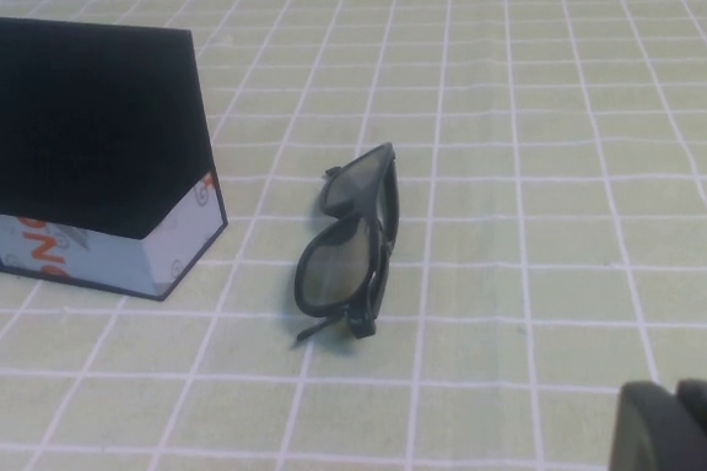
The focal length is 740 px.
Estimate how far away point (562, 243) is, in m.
0.39
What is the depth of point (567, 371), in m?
0.32
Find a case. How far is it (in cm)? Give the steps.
Pixel: (104, 153)
Edges: (114, 26), (114, 291)
Apparent span = 291 - 26 = 265 px
True span ~ 12.5 cm
Distance from the camera = focal length * true span / apparent span = 740 * 12.5 / 265 = 34.9 cm
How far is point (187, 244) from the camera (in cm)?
37.4
